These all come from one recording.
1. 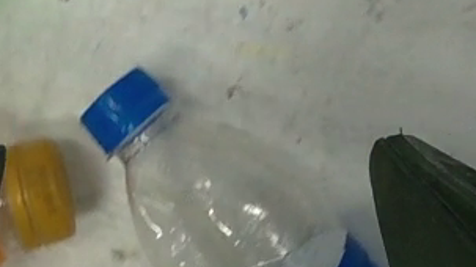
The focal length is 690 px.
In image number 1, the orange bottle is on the left.
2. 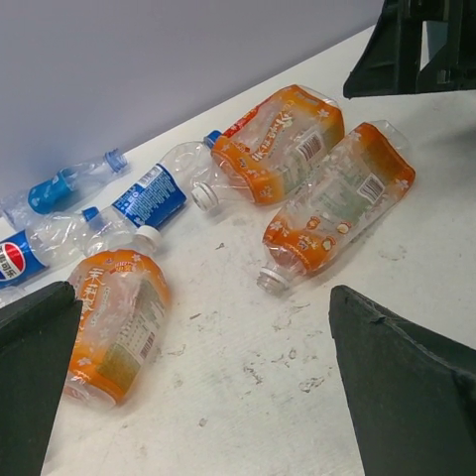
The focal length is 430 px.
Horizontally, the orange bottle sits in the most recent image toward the right.
